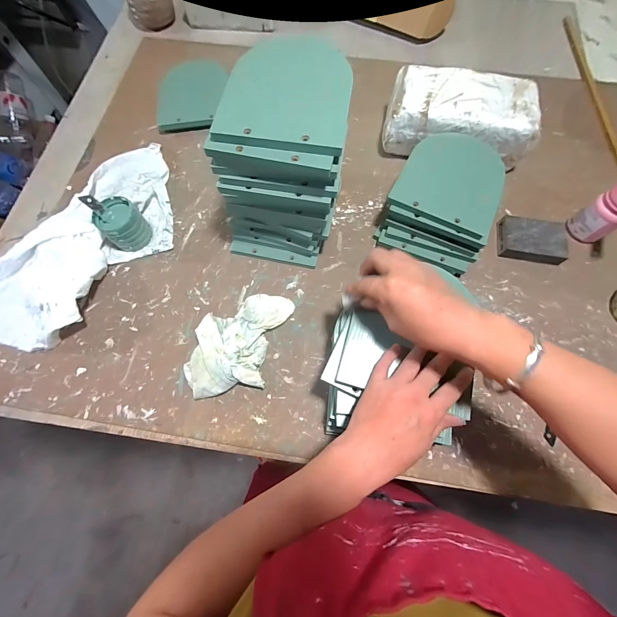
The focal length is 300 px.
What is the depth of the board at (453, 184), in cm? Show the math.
Edges: (407, 160), (499, 207)
Actual size ≈ 16.2 cm
Size in pixels = √((499 − 407)² + (207 − 160)²) = 103 px
Depth = focal length × actual size / size in pixels = 300 × 16.2 / 103 = 47.2 cm
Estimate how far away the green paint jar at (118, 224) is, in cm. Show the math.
Edges: (103, 200), (141, 249)
Actual size ≈ 10.3 cm
Size in pixels = √((141 − 103)² + (249 − 200)²) = 62 px
Depth = focal length × actual size / size in pixels = 300 × 10.3 / 62 = 49.8 cm
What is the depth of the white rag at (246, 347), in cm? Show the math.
Edges: (288, 299), (194, 398)
Actual size ≈ 20.3 cm
Size in pixels = √((288 − 194)² + (398 − 299)²) = 137 px
Depth = focal length × actual size / size in pixels = 300 × 20.3 / 137 = 44.5 cm
